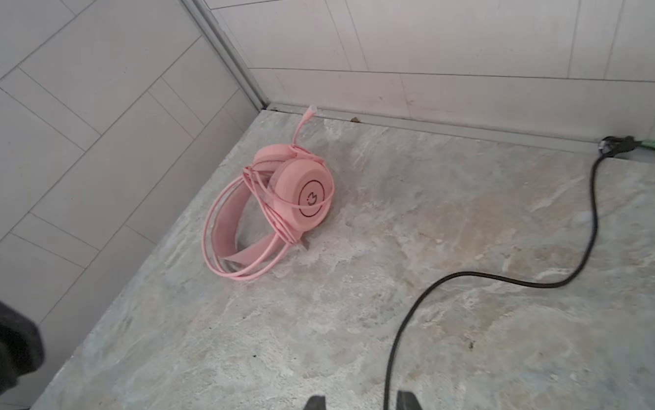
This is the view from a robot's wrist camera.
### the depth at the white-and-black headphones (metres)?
The camera can't see the white-and-black headphones from here.

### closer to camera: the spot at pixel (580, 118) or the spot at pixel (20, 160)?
the spot at pixel (580, 118)

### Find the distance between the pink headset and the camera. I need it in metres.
0.472 m

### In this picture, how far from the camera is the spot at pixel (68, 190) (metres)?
0.620 m

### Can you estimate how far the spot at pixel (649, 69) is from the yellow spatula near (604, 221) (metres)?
This image doesn't seem to have a yellow spatula in it.

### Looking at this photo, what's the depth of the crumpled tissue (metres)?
I can't spot any crumpled tissue.

